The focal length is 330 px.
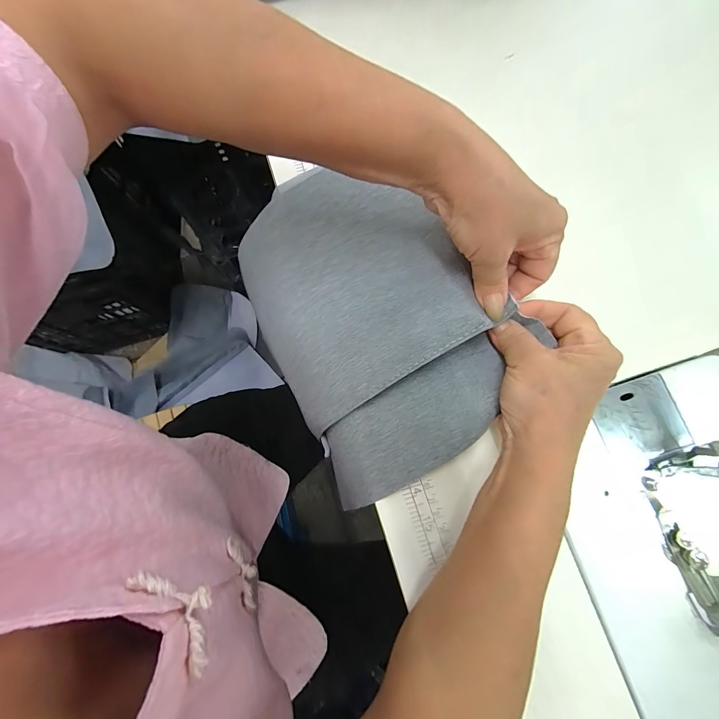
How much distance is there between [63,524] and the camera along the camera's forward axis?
145 millimetres

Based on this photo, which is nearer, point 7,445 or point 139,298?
point 7,445

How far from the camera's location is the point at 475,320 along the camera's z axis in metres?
0.215

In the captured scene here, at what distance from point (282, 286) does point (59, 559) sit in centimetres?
21.1

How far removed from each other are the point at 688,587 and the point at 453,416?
19.8cm

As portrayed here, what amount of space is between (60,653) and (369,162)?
0.281m

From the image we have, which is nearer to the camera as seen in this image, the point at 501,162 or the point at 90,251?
the point at 501,162

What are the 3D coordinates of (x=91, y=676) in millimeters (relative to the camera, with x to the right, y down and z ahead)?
(-132, 156, 162)

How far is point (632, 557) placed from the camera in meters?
0.232

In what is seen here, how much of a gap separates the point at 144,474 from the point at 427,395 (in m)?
0.185

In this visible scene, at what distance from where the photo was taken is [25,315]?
0.159 m

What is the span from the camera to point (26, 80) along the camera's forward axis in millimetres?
125

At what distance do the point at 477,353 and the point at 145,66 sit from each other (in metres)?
0.234

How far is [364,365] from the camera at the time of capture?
9.26 inches

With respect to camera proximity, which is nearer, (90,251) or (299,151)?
(299,151)

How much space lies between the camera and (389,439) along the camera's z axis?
235 millimetres

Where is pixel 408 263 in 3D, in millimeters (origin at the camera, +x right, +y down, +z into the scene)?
(36, -71, 243)

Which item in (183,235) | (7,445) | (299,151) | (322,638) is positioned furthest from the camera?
(183,235)

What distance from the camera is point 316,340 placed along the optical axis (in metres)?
0.257

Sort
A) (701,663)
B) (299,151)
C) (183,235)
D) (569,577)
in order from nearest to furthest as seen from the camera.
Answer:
1. (299,151)
2. (701,663)
3. (569,577)
4. (183,235)

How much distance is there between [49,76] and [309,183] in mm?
172

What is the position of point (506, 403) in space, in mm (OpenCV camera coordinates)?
(88, 26, 196)

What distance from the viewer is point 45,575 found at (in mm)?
142
